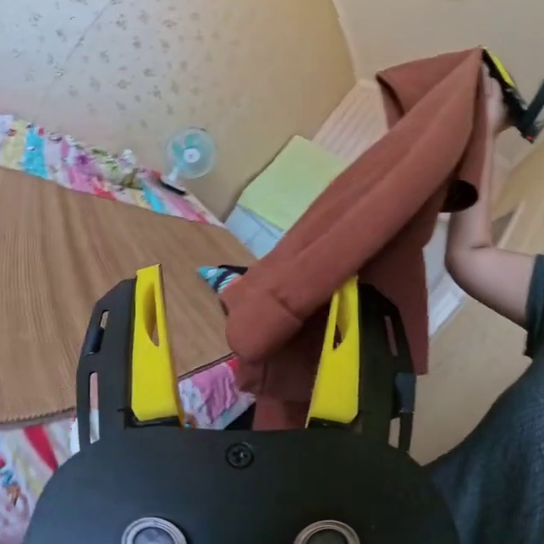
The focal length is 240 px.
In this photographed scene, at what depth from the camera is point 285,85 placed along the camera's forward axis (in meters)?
1.982

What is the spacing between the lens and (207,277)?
39.15 inches

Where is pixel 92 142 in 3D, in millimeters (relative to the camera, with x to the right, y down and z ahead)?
(-1227, -907, 1214)

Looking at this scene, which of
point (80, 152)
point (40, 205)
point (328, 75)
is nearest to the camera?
point (40, 205)

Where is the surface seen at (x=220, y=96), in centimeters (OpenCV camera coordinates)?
(-41.0, -149.0, 167.8)

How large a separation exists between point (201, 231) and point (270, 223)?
129.0cm

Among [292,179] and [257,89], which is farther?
[292,179]

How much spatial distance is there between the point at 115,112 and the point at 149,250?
3.988ft

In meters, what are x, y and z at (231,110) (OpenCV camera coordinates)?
(-0.342, -1.463, 1.851)

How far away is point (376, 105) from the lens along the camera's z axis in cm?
255.4

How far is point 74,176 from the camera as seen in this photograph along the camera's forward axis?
85.3 centimetres

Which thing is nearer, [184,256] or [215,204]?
[184,256]

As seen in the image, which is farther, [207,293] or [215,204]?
[215,204]

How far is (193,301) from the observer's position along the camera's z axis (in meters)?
0.835

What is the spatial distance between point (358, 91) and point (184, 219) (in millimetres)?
3053

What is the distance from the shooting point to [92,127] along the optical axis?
45.32 inches

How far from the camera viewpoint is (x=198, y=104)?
1603mm

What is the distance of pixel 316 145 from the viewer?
2.553 meters

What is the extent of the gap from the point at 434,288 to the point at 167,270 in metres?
2.629

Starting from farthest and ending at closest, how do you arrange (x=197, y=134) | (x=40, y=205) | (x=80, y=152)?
(x=197, y=134) → (x=80, y=152) → (x=40, y=205)

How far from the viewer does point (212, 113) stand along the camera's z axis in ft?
5.755

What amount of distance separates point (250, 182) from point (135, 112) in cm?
158.2

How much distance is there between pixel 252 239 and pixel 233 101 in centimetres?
144.6
